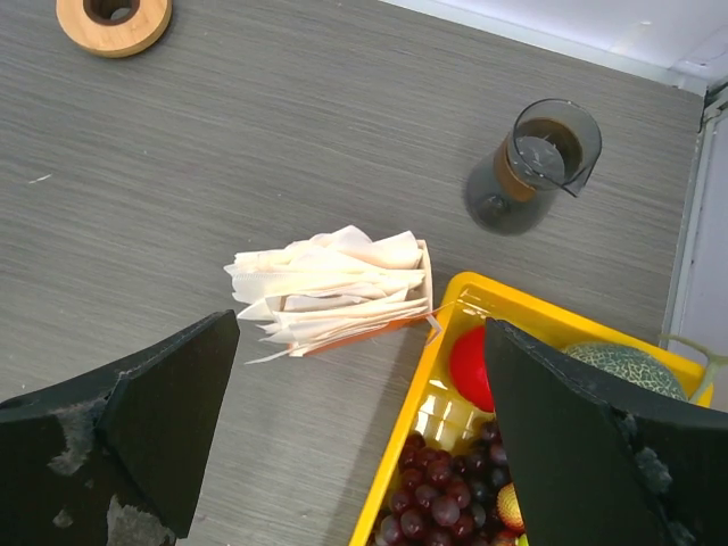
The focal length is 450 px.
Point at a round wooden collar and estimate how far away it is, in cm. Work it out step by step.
Location: (107, 27)
Edges: (63, 29), (165, 29)
Size in pixels = 165 − 63 = 102 px
Actual size ≈ 10.7 cm
Depth = focal length × actual size ÷ size in pixels = 450 × 10.7 ÷ 102 = 47.2 cm
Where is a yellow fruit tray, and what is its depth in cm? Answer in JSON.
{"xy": [436, 412], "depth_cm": 42.8}
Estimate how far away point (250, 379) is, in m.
0.437
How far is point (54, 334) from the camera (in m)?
0.439
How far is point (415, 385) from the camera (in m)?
0.380
